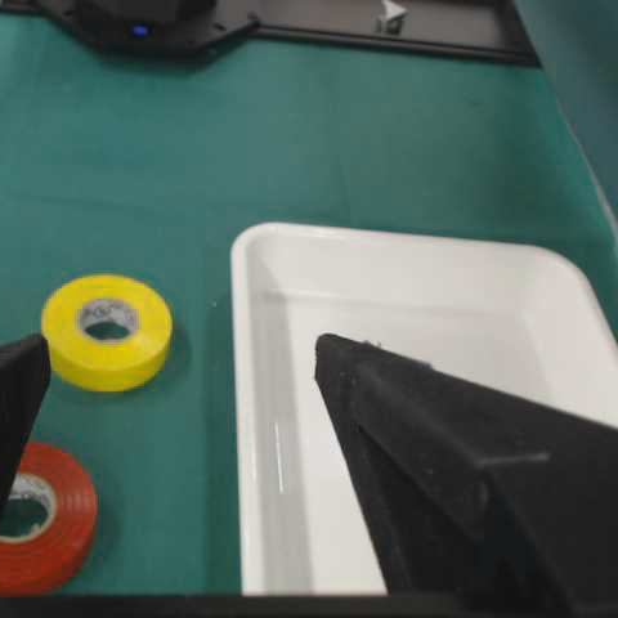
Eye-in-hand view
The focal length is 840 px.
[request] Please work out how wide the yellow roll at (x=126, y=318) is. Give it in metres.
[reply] 0.069 m
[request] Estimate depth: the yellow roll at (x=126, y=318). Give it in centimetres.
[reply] 47.5 cm
